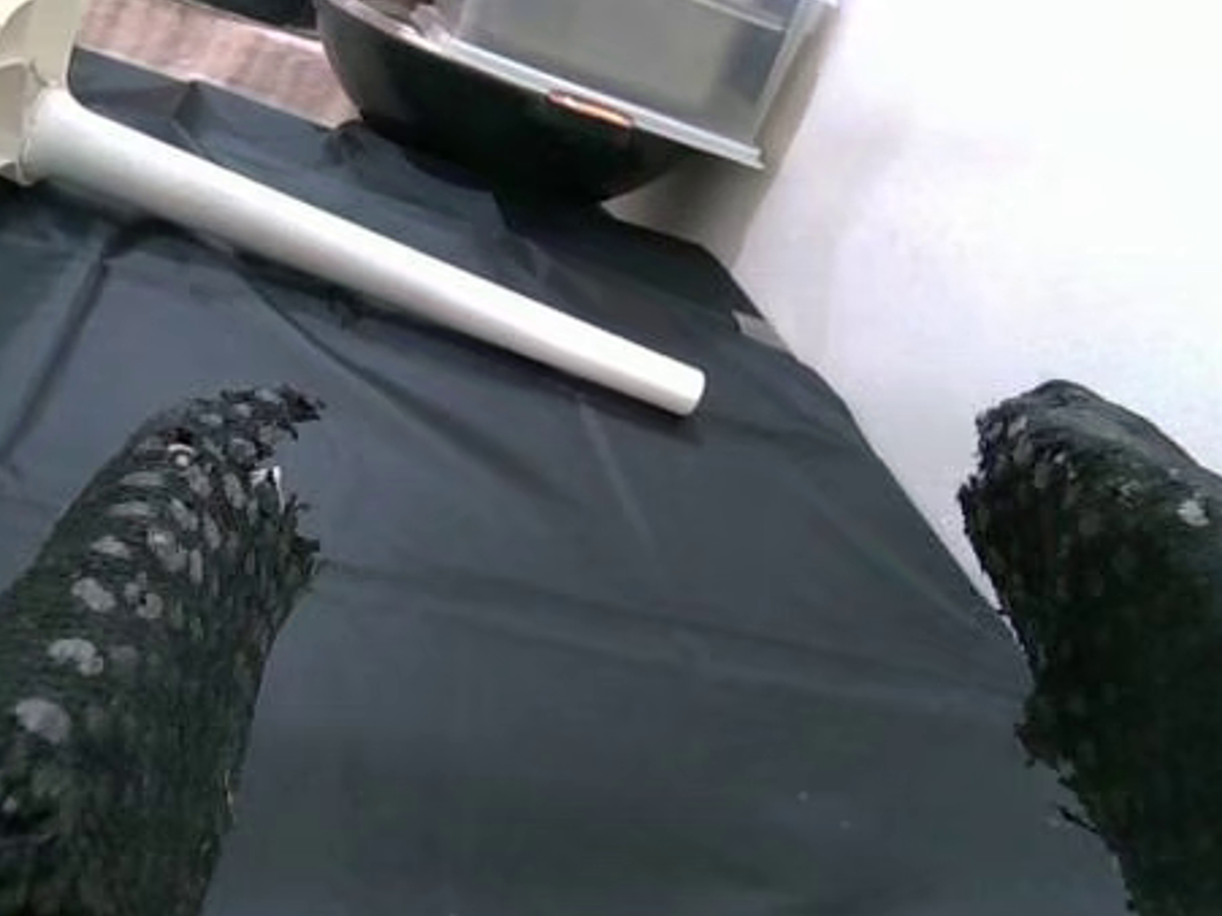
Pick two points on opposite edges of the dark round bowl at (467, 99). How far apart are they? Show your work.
Actual size: about 29.1 cm
Edges: (318, 13), (625, 191)
Size in the image = sqrt((625 - 318)^2 + (191 - 13)^2) = 355 px
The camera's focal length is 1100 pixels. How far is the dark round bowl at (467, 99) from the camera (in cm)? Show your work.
Distance from the camera = focal length * actual size / size in the image = 1100 * 29.1 / 355 = 90.2 cm
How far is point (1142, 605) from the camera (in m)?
0.077
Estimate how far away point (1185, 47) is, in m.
0.519
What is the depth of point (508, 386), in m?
0.539
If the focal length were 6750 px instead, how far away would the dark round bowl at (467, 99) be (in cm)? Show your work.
Distance from the camera = focal length * actual size / size in the image = 6750 * 29.1 / 355 = 553.3 cm
